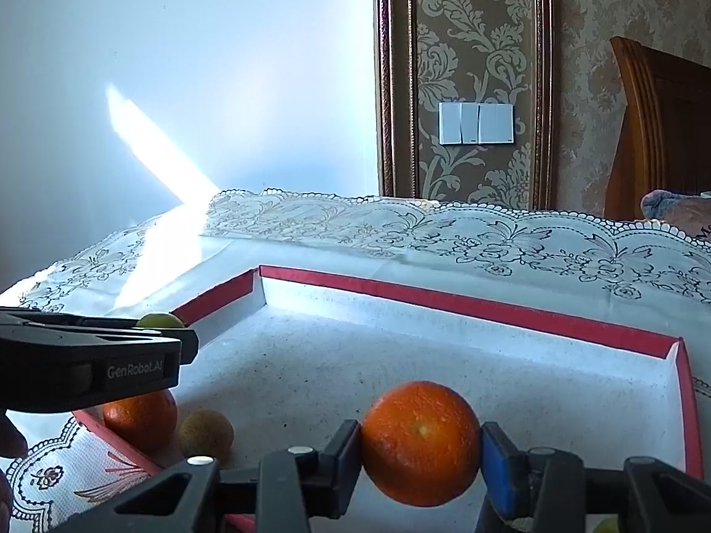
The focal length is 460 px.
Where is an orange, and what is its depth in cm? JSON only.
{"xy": [421, 433], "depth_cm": 13.0}
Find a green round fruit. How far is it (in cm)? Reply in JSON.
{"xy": [161, 316], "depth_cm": 22.2}
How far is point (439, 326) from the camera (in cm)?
30.5
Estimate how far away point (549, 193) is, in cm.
107.7
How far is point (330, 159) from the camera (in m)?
0.901
